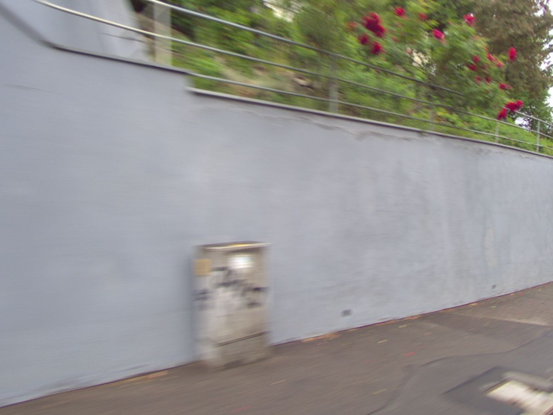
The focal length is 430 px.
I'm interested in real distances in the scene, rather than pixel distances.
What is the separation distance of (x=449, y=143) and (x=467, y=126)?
2284 mm

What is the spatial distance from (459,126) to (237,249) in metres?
6.07

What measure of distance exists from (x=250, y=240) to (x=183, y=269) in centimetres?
77

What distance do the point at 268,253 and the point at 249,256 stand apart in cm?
63

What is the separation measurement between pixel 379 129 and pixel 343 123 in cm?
78

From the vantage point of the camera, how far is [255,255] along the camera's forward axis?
4.12 meters

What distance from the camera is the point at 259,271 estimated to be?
4.15m

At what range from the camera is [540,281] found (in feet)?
29.9

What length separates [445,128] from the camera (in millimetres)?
8028

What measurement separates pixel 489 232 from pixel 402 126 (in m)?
2.99

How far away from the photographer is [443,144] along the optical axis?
7046mm

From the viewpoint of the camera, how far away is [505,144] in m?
8.54

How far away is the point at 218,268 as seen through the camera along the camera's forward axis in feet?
12.8

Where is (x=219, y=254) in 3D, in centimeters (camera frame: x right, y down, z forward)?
(-51, 41, 389)

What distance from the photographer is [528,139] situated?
10.4 m

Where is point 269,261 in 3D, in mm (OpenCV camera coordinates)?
(-84, 561, 4678)

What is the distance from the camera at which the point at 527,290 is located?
8.33m

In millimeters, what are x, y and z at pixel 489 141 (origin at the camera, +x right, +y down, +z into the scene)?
(4113, -1224, 8120)
